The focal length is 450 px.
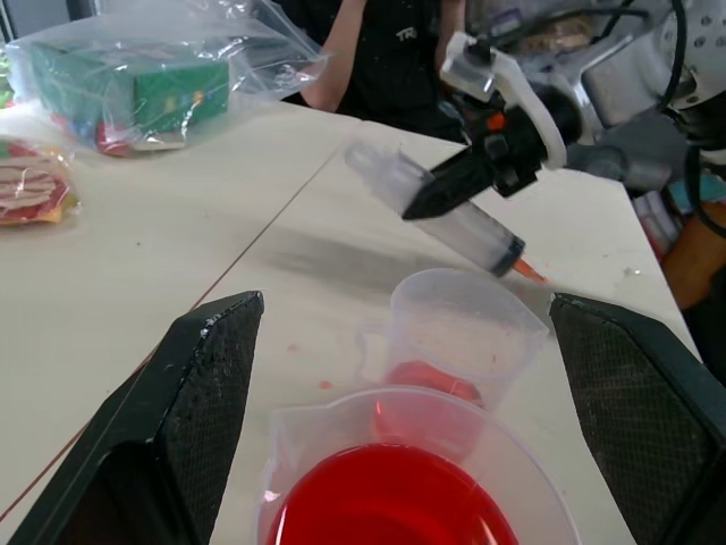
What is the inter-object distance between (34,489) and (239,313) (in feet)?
0.630

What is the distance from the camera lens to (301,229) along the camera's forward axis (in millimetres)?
399

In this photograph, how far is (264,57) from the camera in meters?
0.586

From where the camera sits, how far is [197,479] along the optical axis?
0.215 feet

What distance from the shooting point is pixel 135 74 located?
0.430 meters

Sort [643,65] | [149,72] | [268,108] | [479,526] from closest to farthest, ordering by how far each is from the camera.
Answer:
[479,526]
[643,65]
[149,72]
[268,108]

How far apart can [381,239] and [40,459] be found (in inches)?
11.25

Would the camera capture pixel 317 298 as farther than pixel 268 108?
No

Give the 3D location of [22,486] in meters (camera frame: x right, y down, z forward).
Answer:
(-0.155, 0.095, 0.201)

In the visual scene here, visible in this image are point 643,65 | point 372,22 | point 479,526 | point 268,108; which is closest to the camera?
point 479,526

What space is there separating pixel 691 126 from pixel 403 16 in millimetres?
844

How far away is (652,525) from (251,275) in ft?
1.002

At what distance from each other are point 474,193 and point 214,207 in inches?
9.38

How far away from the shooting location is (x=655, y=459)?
66 millimetres

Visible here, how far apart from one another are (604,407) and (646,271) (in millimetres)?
443

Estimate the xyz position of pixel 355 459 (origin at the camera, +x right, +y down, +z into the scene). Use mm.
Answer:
(-3, 67, 166)

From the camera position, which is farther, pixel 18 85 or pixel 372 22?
pixel 372 22

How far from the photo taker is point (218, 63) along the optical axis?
1.729 ft

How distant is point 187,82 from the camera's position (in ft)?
1.611

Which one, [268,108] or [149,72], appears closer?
[149,72]

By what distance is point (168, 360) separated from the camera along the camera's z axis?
0.218ft

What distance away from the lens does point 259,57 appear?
0.584 meters

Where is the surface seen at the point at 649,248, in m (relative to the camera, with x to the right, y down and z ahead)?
(0.318, -0.034, 0.489)
